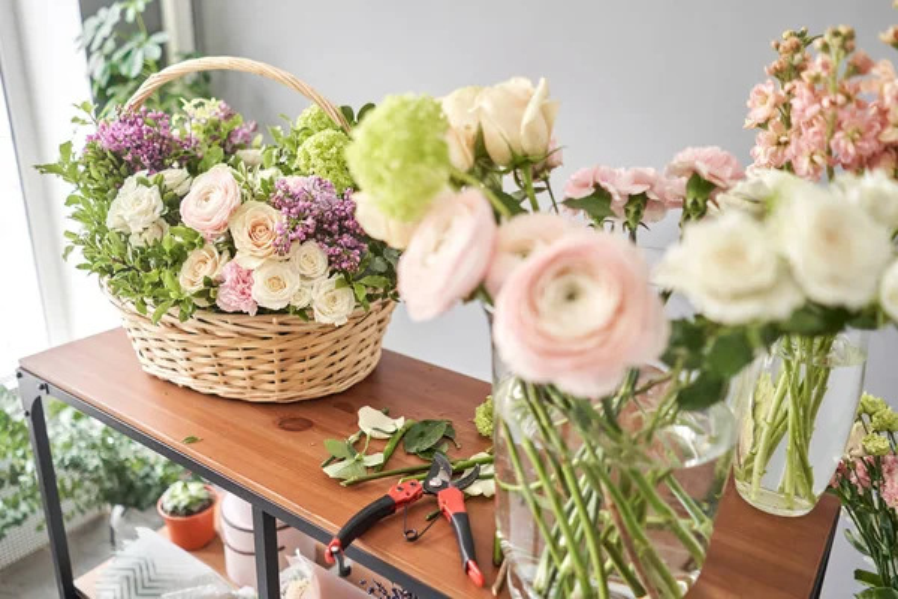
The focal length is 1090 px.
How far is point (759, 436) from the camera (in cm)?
111.1
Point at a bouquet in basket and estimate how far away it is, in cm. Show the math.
Location: (222, 216)
Opposite edges: (39, 168), (395, 255)
Apparent size = sqrt((395 - 39)**2 + (255 - 168)**2) = 366 px
True size ~ 42.4 cm
Depth = focal length * true size / apparent size = 1090 * 42.4 / 366 = 126.3 cm
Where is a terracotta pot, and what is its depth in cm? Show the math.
Location: (192, 526)
Opposite edges: (168, 532), (214, 518)
Apparent size = sqrt((214 - 168)**2 + (532 - 518)**2) = 48 px
True size ~ 8.0 cm
Depth = focal length * true size / apparent size = 1090 * 8.0 / 48 = 181.7 cm
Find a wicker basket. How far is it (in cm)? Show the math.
Location: (244, 336)
Opposite edges: (199, 60), (274, 399)
Apparent size = sqrt((274 - 199)**2 + (399 - 60)**2) = 347 px
True size ~ 41.9 cm
Depth = focal length * true size / apparent size = 1090 * 41.9 / 347 = 131.6 cm
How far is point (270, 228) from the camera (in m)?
1.222
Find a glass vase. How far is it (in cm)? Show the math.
Location: (796, 420)
Opposite edges: (762, 509), (828, 336)
Apparent size = sqrt((828 - 762)**2 + (509 - 336)**2) = 185 px
True size ~ 18.6 cm
Depth = focal length * true size / apparent size = 1090 * 18.6 / 185 = 109.6 cm
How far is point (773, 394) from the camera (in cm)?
109.7
